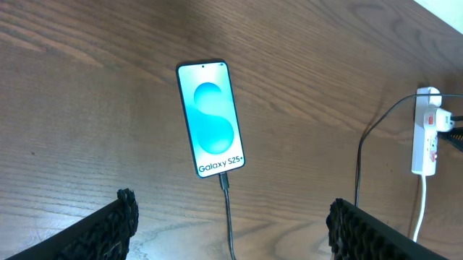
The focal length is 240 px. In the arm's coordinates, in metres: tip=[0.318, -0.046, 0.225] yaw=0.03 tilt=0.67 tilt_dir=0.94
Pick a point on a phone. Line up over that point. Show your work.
Phone: at (203, 75)
Spot straight below the gripper: (153, 164)
Gap right in the picture ~ 0.061 m
Gap up in the picture ~ 0.122 m
Picture right, in the arm's axes = (cos(yaw), sin(yaw)) = (cos(0.03), sin(0.03)) = (1.000, 0.030)
Picture up, in the arm's axes = (-sin(yaw), cos(yaw)) = (-0.030, 1.000)
Move = gap right * picture right + gap up * picture up = 0.061 * (1.000, 0.030) + 0.122 * (-0.030, 1.000) = (0.057, 0.124) m
Target = tip + move = (0.318, -0.046) + (0.057, 0.124) = (0.375, 0.078) m
Length of the move = sqrt(0.057**2 + 0.124**2) = 0.136 m
Already lined up (within 0.02 m)? 0.136 >= 0.02, so no
